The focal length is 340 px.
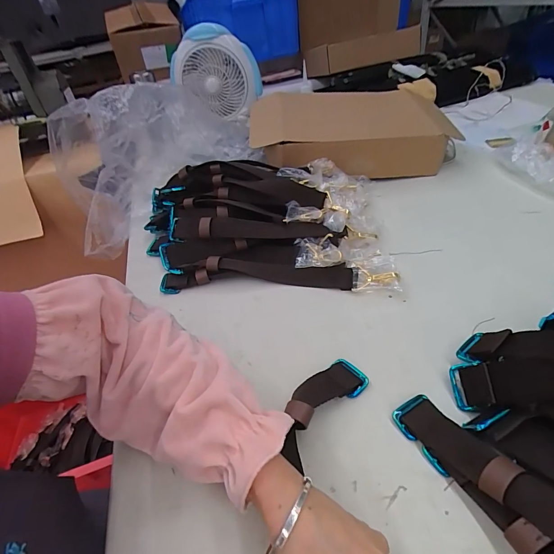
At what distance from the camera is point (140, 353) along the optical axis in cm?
27.2

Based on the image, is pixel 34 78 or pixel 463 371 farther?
pixel 34 78

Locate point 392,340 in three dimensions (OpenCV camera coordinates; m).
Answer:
(0.138, 0.076, 0.402)

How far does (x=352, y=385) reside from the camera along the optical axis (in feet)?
1.128

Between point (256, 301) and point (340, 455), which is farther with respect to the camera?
point (256, 301)

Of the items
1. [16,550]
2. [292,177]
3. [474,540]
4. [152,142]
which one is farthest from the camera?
[152,142]

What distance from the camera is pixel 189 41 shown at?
0.851m

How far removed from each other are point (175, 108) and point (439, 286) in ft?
1.768

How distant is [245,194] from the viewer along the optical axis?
1.861 feet

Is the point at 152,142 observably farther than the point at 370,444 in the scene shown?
Yes

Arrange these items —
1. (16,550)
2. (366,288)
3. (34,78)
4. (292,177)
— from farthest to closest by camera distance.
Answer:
(34,78) > (292,177) > (366,288) > (16,550)

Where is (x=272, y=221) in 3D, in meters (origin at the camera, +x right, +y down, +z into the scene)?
(-0.008, -0.089, 0.545)

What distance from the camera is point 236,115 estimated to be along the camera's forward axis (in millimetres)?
1010

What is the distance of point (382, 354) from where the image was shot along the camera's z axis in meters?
0.386

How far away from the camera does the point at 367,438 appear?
317 mm

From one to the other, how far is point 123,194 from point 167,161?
0.432 ft

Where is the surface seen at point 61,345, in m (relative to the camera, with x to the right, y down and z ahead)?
(-0.152, 0.048, 0.237)

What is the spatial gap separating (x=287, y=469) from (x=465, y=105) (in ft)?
3.743

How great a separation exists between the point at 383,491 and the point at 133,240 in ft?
1.851

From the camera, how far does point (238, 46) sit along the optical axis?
2.939 feet

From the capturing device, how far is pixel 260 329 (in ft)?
1.456

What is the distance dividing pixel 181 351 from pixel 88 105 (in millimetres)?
398

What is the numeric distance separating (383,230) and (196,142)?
0.496m
